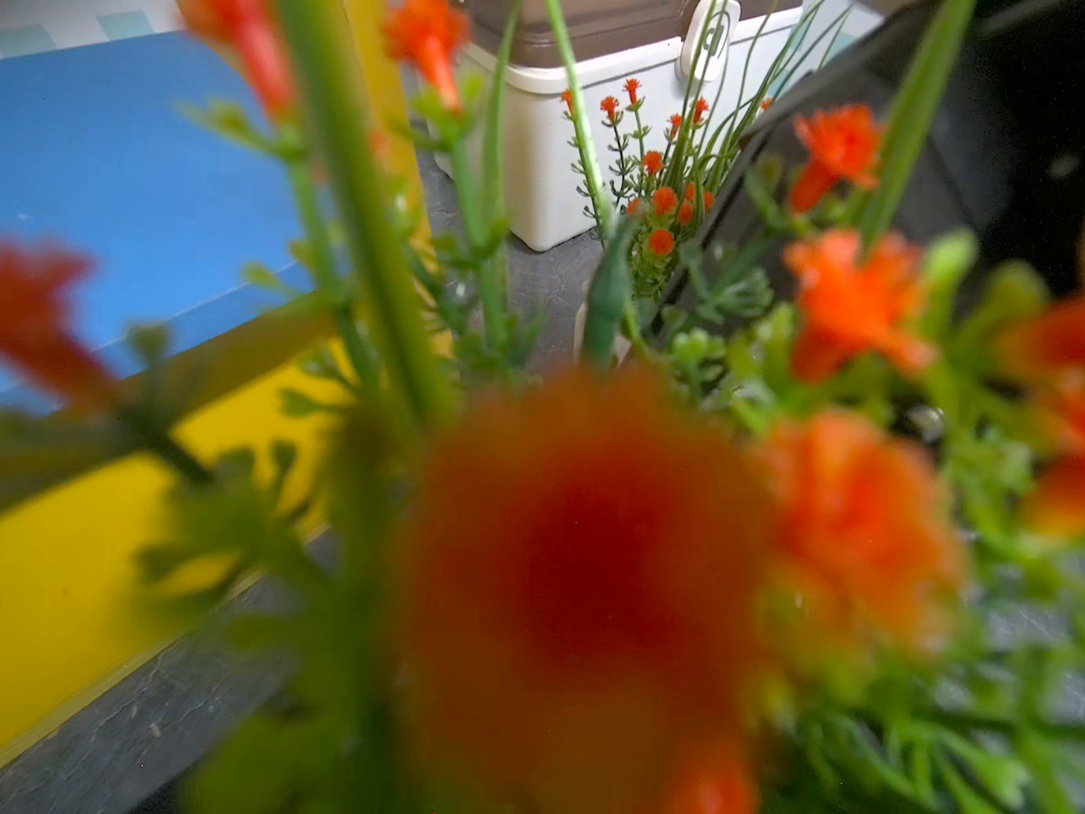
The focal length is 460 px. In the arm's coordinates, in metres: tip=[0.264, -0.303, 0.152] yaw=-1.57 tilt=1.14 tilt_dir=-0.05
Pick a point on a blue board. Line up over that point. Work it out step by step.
Blue board: at (74, 159)
Going straight down, the gripper lands at: (593, 652)
Gap right in the picture ≈ -0.191 m
Gap up in the picture ≈ 0.147 m
Picture right, in the arm's axes = (cos(yaw), sin(yaw)) = (cos(-1.57), sin(-1.57)) = (0.001, -1.000)
Picture up, in the arm's axes = (-sin(yaw), cos(yaw)) = (1.000, 0.001)
Move = gap right × picture right + gap up × picture up = -0.191 × (0.001, -1.000) + 0.147 × (1.000, 0.001) = (0.147, 0.191) m
New position = tip + move = (0.264, -0.303) + (0.147, 0.191) = (0.411, -0.112) m
Length of the move = √(0.147² + 0.191²) = 0.241 m
Lined up already (within 0.02 m)? 0.241 ≥ 0.02, so no
